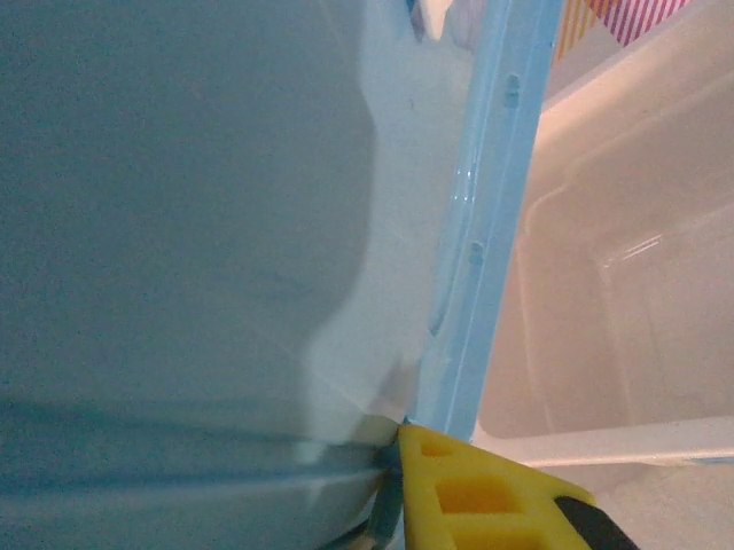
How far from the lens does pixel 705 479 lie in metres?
0.299

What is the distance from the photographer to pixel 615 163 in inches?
12.95

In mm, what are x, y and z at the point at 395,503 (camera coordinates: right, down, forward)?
(7, 45, 89)

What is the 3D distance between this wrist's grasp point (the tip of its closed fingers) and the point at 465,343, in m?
0.069

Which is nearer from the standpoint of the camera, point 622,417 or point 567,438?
point 567,438

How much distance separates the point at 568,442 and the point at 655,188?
0.228 metres

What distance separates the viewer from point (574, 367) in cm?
33.2

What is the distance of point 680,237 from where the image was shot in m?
0.363

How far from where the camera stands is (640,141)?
0.308 metres

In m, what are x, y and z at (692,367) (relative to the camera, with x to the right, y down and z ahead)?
(0.244, 0.067, 0.328)

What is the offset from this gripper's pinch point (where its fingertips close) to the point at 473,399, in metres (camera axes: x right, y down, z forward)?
(0.036, 0.005, 0.056)

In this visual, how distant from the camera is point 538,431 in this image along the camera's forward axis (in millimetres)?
277

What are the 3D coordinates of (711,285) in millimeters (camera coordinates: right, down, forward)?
(265, 7, 337)

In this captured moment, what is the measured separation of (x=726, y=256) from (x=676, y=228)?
4.0 centimetres

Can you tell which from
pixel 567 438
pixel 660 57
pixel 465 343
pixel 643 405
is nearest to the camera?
pixel 465 343

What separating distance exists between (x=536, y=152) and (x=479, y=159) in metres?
0.202

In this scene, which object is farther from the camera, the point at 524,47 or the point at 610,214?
the point at 610,214

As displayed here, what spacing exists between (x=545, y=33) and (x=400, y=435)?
0.567 ft

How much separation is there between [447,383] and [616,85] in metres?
0.248

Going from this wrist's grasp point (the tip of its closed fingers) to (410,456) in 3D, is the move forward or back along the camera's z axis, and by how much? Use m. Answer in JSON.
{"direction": "back", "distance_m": 0.020}

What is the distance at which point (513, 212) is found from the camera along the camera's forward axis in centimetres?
16.3

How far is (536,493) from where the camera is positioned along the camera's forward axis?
6.2 cm

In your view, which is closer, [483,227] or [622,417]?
[483,227]

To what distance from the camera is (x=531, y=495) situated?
0.061 metres

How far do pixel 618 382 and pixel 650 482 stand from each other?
7.6 cm

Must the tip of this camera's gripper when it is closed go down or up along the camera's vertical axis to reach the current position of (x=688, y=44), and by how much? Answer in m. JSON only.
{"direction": "up", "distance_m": 0.169}

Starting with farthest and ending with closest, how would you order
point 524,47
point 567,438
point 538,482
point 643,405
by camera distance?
point 643,405, point 567,438, point 524,47, point 538,482
